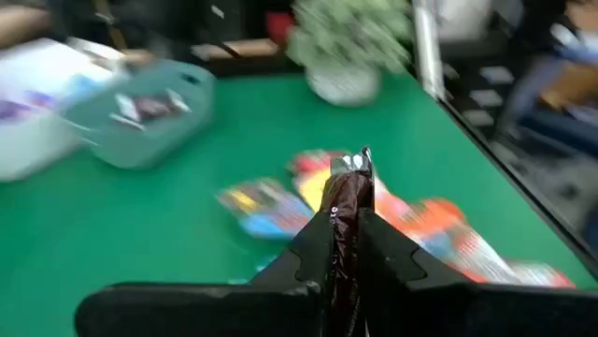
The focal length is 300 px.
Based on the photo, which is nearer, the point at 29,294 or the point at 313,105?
the point at 29,294

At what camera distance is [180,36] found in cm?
45.6

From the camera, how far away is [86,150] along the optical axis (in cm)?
35.8

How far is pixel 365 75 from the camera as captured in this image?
38.1 cm

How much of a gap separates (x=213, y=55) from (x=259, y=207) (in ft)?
1.17

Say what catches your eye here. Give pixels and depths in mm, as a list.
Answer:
- teal basket (150, 112): 386 mm
- dark brown sweet (348, 200): 107 mm

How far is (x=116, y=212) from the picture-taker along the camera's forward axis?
28.1 centimetres

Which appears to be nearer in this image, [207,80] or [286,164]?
[286,164]

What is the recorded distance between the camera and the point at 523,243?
241mm

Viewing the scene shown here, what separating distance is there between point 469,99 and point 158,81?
522mm

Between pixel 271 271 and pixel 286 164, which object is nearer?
pixel 271 271

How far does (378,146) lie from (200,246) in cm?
21.7

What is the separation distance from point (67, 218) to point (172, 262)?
12.4 centimetres

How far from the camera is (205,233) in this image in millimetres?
260

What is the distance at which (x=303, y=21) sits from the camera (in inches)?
14.70

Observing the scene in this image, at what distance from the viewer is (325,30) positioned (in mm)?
350

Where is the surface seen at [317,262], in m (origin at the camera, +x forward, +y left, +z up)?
(0.066, -0.003, -0.020)

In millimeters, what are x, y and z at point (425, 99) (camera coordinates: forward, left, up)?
(425, -175, 101)
